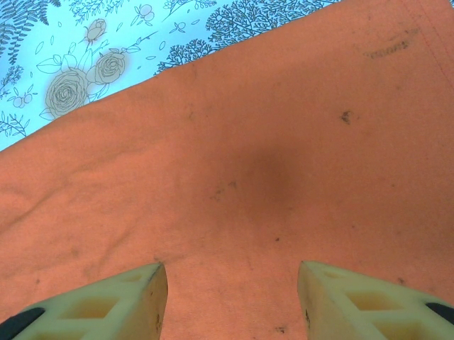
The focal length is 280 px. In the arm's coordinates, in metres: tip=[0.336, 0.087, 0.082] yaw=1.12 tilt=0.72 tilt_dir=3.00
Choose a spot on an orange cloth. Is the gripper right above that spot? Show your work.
Orange cloth: at (295, 145)
Where the gripper would land: (262, 259)
Offset right in the image ≈ 0.022 m
Offset up in the image ≈ 0.064 m
Image right, in the arm's axes = (cos(yaw), sin(yaw)) = (cos(1.12), sin(1.12)) = (0.436, 0.900)
Image up, in the arm's axes = (-sin(yaw), cos(yaw)) = (-0.900, 0.436)
Move = offset right * image right + offset up * image up = 0.022 * (0.436, 0.900) + 0.064 * (-0.900, 0.436) = (-0.048, 0.048) m
Target = tip + move = (0.336, 0.087) + (-0.048, 0.048) = (0.288, 0.135) m
Distance to move = sqrt((-0.048)^2 + 0.048^2) = 0.068 m
Lined up (within 0.02 m)? 0.068 >= 0.02, so no
